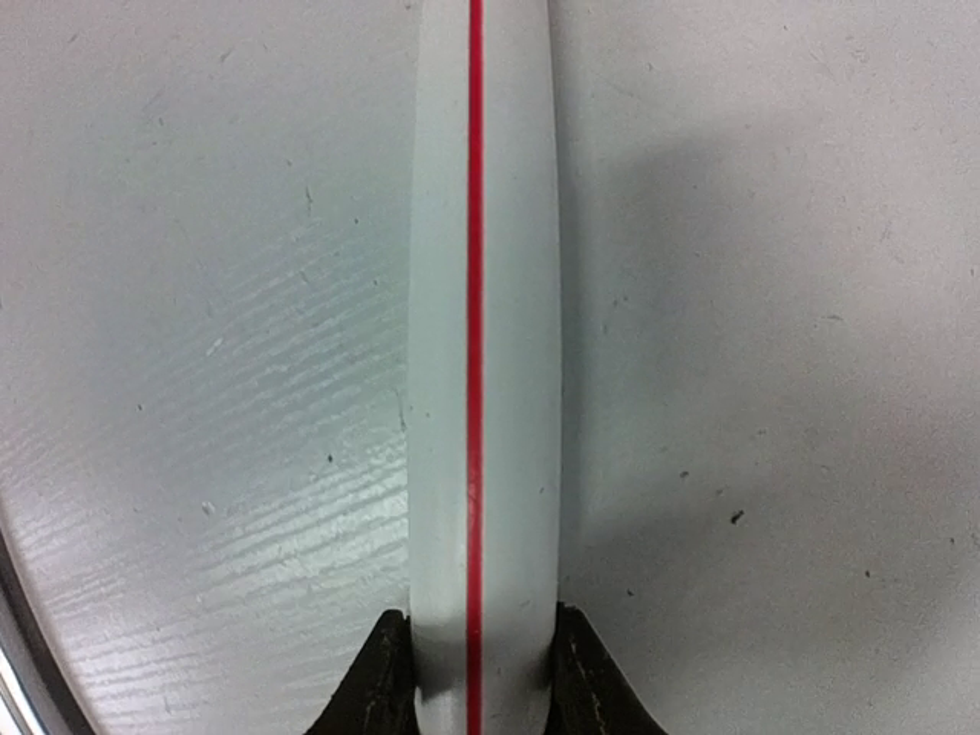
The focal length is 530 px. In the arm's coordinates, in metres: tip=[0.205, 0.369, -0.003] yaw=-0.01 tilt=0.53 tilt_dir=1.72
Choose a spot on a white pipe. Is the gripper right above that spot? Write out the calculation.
White pipe: pixel (484, 329)
Where the gripper would land: (490, 632)
Gap right in the image ~ -0.001 m
Gap up in the image ~ 0.057 m
Image right, in the arm's axes = (cos(yaw), sin(yaw)) = (cos(-0.01), sin(-0.01)) = (1.000, -0.010)
Image up, in the arm's axes = (-sin(yaw), cos(yaw)) = (0.010, 1.000)
Move = gap right * image right + gap up * image up = -0.001 * (1.000, -0.010) + 0.057 * (0.010, 1.000) = (0.000, 0.057) m
Target = tip + move = (0.205, 0.369) + (0.000, 0.057) = (0.205, 0.426) m
Length of the move = sqrt(0.000**2 + 0.057**2) = 0.057 m
Lined up (within 0.02 m)? 0.057 >= 0.02, so no
